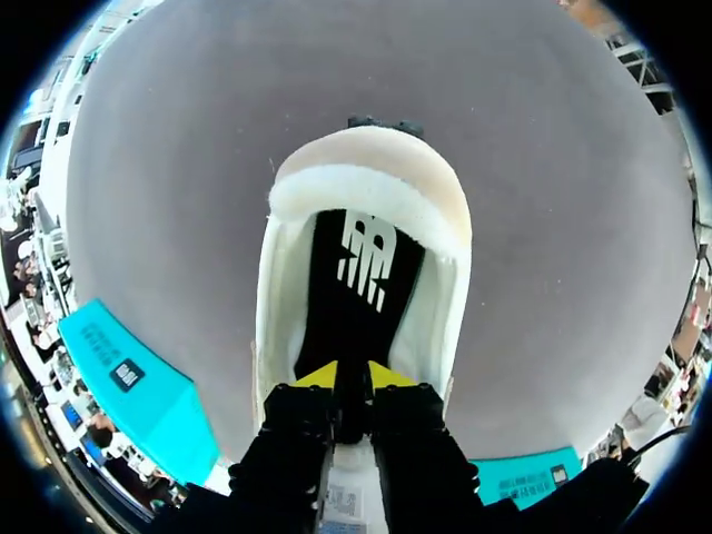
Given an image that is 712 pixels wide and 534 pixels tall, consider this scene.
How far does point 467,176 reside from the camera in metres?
0.138

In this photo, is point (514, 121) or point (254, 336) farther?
point (254, 336)

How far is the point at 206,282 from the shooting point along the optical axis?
0.198 metres

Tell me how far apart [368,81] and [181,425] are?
46.6 centimetres

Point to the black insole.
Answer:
(334, 334)

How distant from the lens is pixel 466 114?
12.3 centimetres

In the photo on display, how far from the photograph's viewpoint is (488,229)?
14.7 centimetres

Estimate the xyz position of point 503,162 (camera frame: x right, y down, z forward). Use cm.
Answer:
(10.6, -7.8, 13.0)

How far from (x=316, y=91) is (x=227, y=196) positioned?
10.9 centimetres

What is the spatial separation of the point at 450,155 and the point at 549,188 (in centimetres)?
8.8

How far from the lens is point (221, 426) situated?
0.986 feet

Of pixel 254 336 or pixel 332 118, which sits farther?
pixel 254 336

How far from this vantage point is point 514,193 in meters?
0.135

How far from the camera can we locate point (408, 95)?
0.411 ft

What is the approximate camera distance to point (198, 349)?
0.235 m

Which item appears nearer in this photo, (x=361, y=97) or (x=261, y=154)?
(x=361, y=97)

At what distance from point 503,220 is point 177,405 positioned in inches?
16.84

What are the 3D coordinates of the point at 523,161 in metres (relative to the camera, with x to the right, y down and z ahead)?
(0.125, -0.082, 0.126)

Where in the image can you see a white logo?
(366, 254)
